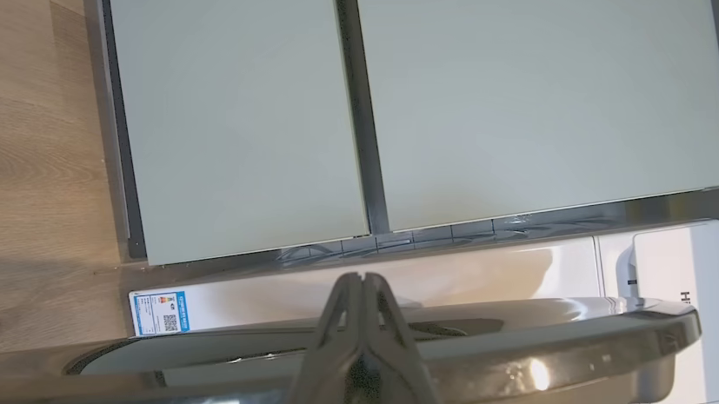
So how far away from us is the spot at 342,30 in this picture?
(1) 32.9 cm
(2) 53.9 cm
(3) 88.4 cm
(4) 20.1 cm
2
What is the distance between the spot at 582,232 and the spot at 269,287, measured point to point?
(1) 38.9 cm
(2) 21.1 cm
1
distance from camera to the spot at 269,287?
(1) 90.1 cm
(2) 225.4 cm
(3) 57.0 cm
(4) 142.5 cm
3
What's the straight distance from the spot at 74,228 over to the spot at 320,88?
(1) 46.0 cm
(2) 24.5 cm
1
